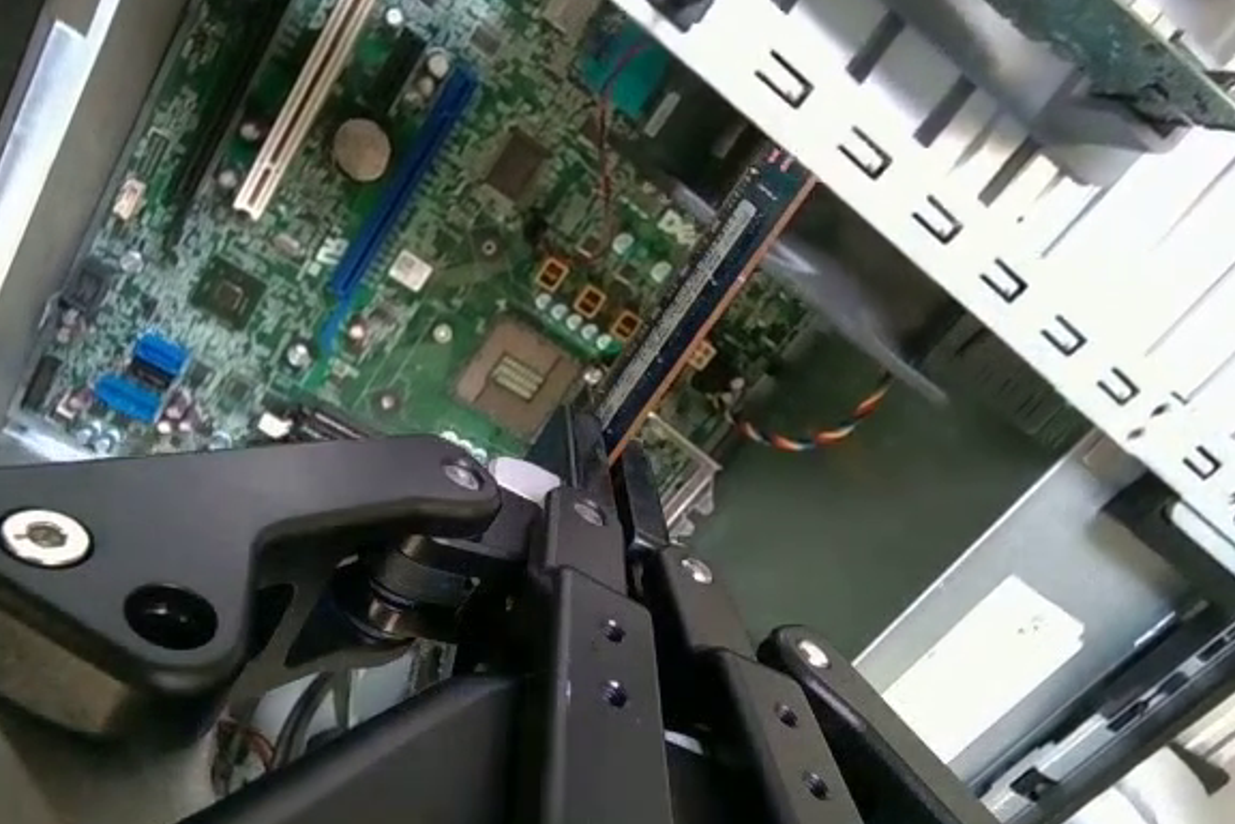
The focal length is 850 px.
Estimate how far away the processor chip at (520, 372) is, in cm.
35.9
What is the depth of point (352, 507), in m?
0.091
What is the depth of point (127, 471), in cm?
7.8
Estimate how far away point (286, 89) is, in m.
0.286
